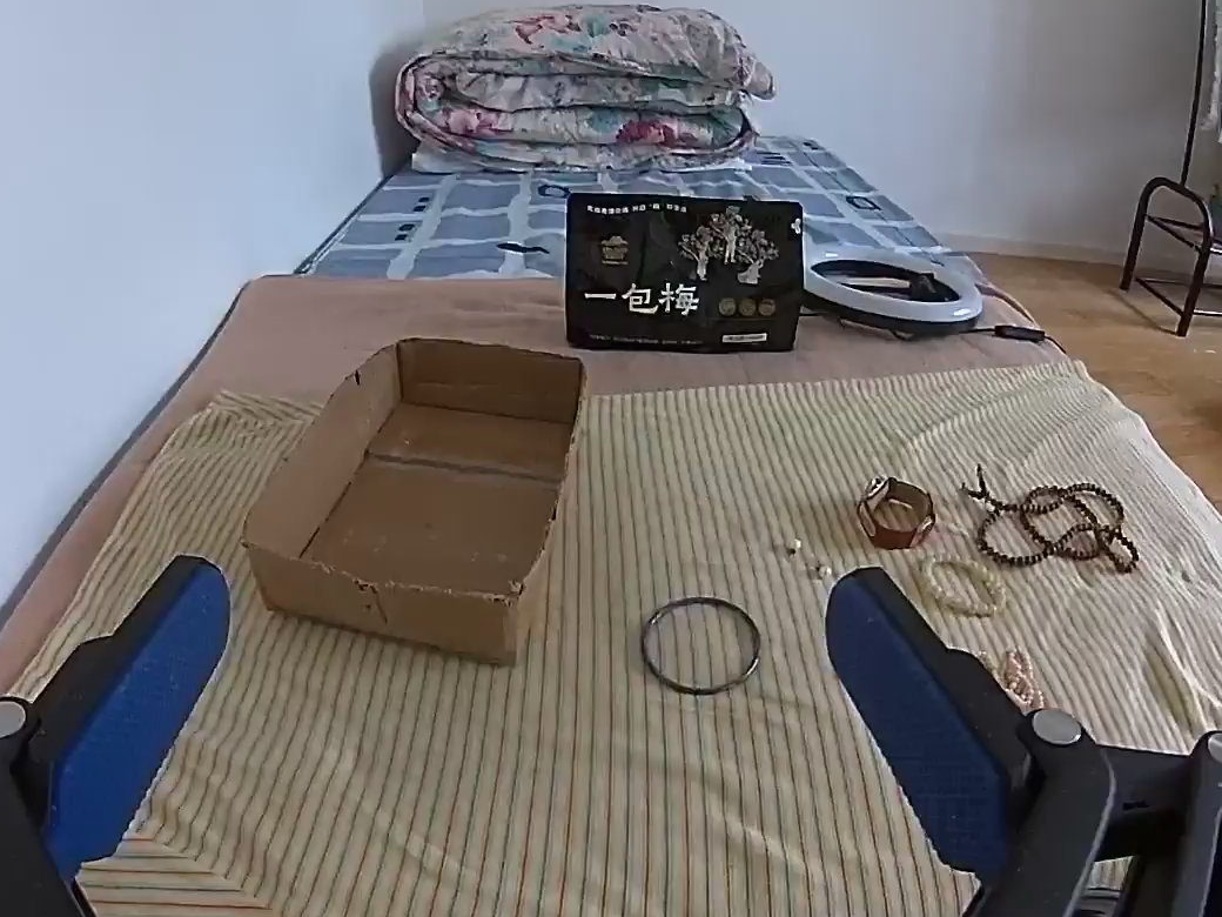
Q1. Assuming they are the same real size, which would fill less of this camera's frame, the black printed packet at pixel (683, 274) or the red-strapped watch?
A1. the black printed packet

Q2. One person says the black printed packet at pixel (683, 274) is left of the red-strapped watch in the camera view; another says right. Which word did the correct person use: right or left?
A2. left

Q3. Is the right half of the image free of the red-strapped watch?
A3. no

Q4. If the gripper ignored the item closer to the image's bottom edge, which of the red-strapped watch or the black printed packet at pixel (683, 274) would it pick?
A4. the black printed packet

